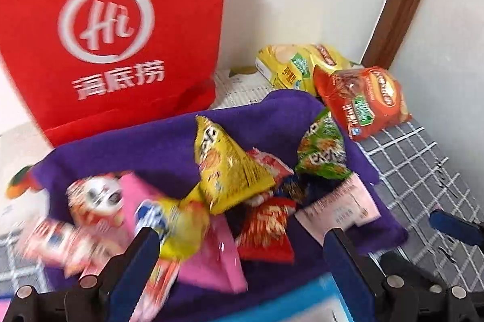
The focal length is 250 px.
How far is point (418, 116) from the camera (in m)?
0.507
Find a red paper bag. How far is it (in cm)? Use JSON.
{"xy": [103, 1], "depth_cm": 14.6}
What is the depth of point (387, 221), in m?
0.225
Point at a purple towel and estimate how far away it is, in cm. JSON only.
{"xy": [157, 149], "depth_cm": 26.5}
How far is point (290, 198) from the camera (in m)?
0.253
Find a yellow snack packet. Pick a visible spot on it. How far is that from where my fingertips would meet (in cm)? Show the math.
Where the fingertips would meet: at (240, 229), depth ≈ 13.1 cm
Yellow snack packet: at (231, 177), depth ≈ 21.3 cm
Forward = object depth - fingertip depth = 21.3 - 13.1 = 8.2 cm
Right of the fingertips ≈ -0.9 cm
Down from the fingertips ≈ -2.5 cm
Straight-line distance = √(forward² + right² + down²) = √(8.2² + (-0.9)² + (-2.5)²) = 8.6 cm
